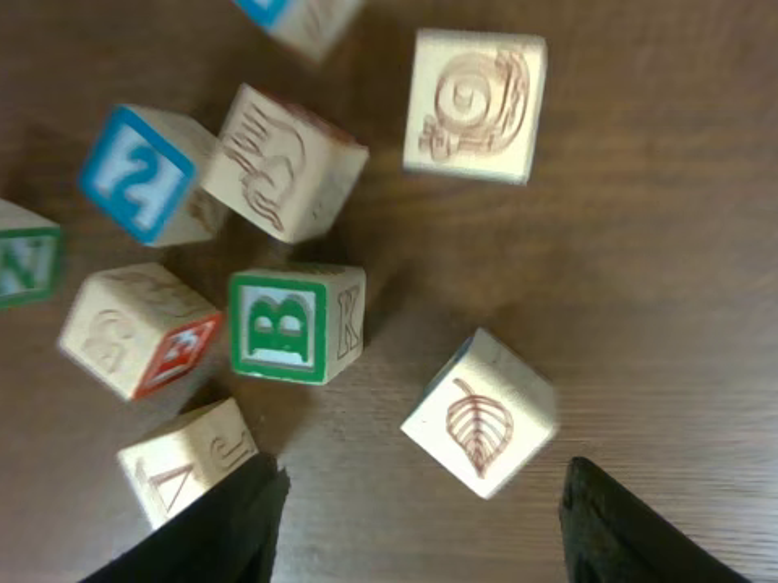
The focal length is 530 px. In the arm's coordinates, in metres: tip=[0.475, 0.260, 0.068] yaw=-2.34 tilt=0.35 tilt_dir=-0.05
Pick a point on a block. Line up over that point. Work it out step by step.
Block: at (482, 423)
Where the gripper would land: (458, 396)
Offset right in the image: about 0.007 m
Offset up in the image: about -0.007 m
Image right, in the arm's axes = (cos(yaw), sin(yaw)) = (cos(-2.34), sin(-2.34)) = (-0.696, -0.718)
Image up, in the arm's axes = (-sin(yaw), cos(yaw)) = (0.718, -0.696)
Move = offset right * image right + offset up * image up = 0.007 * (-0.696, -0.718) + (-0.007) * (0.718, -0.696) = (-0.010, 0.000) m
New position = tip + move = (0.475, 0.260) + (-0.010, 0.000) = (0.465, 0.260) m
Length of the move = sqrt((-0.010)^2 + 0.000^2) = 0.010 m
Lined up before moving (within 0.02 m)? 0.010 < 0.02, so yes
